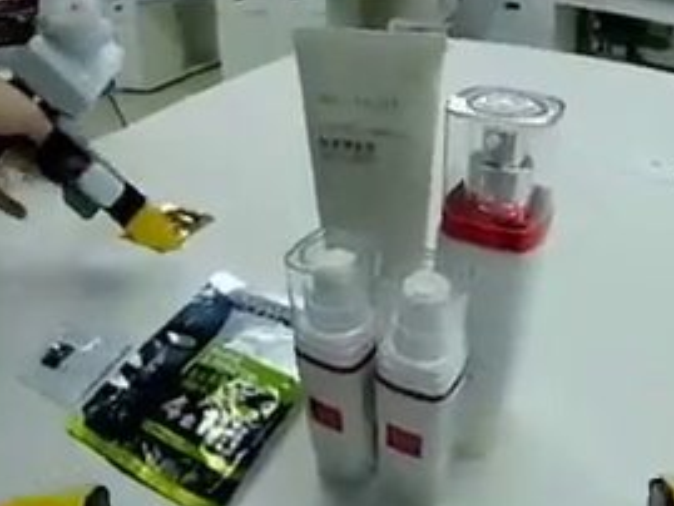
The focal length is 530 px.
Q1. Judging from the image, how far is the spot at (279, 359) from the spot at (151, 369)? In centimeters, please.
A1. Approximately 8.0 cm.

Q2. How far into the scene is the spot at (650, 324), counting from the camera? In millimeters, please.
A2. Approximately 305 mm.

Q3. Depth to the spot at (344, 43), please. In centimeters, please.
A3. Approximately 18.7 cm.

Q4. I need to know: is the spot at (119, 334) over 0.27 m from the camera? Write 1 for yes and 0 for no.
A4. 1

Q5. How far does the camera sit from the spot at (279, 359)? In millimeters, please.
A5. Approximately 305 mm.

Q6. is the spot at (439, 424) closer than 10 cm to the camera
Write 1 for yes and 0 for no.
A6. 0

